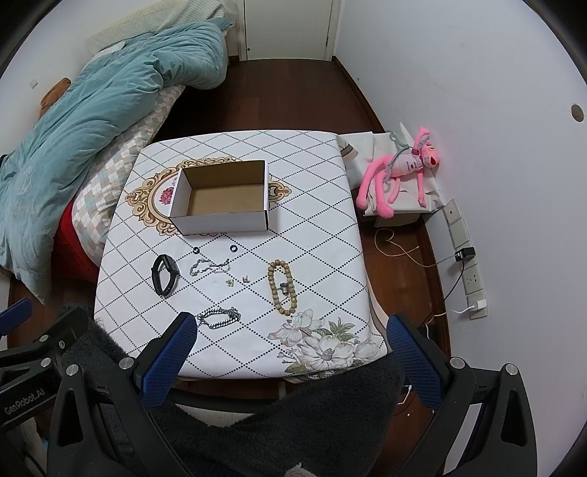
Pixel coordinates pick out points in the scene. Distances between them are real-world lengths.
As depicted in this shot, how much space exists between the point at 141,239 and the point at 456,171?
98.4 centimetres

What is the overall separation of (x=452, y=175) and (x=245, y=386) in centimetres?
107.9

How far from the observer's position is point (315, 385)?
331mm

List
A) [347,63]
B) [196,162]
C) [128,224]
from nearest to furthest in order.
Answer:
1. [128,224]
2. [196,162]
3. [347,63]

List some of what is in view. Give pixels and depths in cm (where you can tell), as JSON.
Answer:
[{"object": "pink plush toy", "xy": [402, 173], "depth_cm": 80.4}, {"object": "wooden bead bracelet", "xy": [281, 292]}, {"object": "black band", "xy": [165, 275]}, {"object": "thin silver chain", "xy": [210, 267]}, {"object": "silver link bracelet", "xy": [218, 317]}]

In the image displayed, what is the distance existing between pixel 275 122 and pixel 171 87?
69.4 centimetres

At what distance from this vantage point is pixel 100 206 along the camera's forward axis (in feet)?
1.392

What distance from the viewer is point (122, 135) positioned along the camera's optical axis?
51.2cm

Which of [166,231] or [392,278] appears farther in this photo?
[392,278]

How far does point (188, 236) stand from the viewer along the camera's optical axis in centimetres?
41.8

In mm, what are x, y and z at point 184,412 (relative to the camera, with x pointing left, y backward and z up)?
(176, -267, -272)

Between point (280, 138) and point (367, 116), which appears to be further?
point (367, 116)

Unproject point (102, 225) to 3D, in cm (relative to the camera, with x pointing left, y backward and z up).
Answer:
(48.3, -42.3, 5.8)

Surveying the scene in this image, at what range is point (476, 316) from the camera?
21.72 inches

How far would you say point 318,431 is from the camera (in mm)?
250

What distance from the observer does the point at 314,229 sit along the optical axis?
43.6 centimetres

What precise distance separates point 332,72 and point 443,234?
1.870 metres

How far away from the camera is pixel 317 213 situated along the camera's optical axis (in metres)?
0.450
